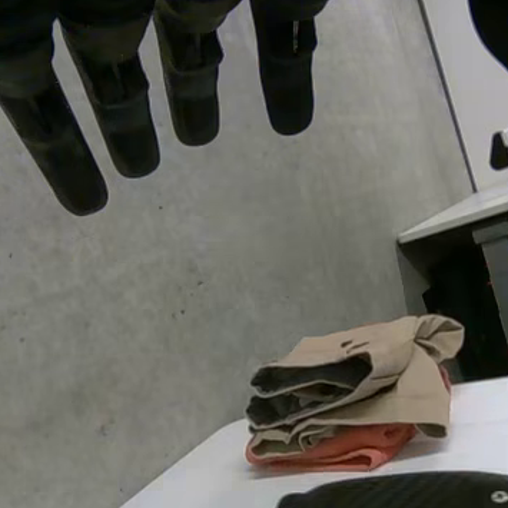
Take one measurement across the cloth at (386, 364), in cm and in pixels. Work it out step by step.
True size ~ 25.1 cm
Opposite edges: (257, 392), (456, 350)
Apparent size = sqrt((456 - 257)**2 + (392 - 350)**2) = 203 px
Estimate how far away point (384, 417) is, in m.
0.583
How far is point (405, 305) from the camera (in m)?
1.744
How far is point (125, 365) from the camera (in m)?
0.835
